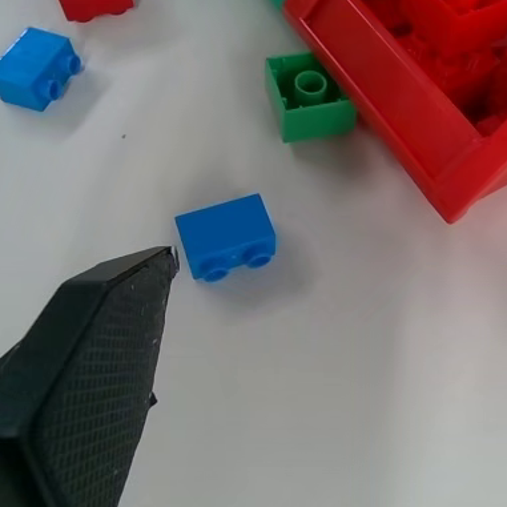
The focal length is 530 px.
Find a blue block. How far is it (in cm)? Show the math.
Position in the image: (228, 237)
Opposite edges: (185, 252), (272, 225)
Apparent size = sqrt((272 - 185)^2 + (252 - 225)^2) = 91 px
Real size: about 3.0 cm
Distance = focal length * real size / apparent size = 530 * 3.0 / 91 = 17.5 cm
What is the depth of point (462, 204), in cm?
17.1
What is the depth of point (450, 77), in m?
0.200
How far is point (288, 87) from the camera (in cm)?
22.2
